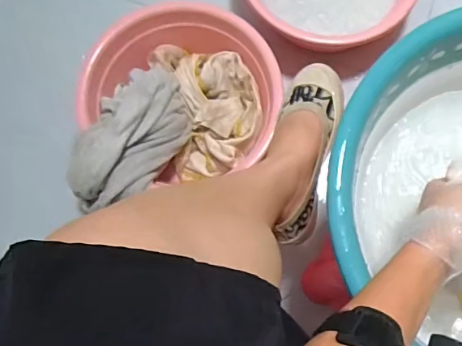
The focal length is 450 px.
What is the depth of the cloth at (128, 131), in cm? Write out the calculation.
Edge pixels: (179, 83), (76, 201)
Real size ≈ 23.4 cm
Size in pixels = √((179 - 76)² + (201 - 83)²) = 157 px
Depth = focal length × real size / size in pixels = 450 × 23.4 / 157 = 67.1 cm
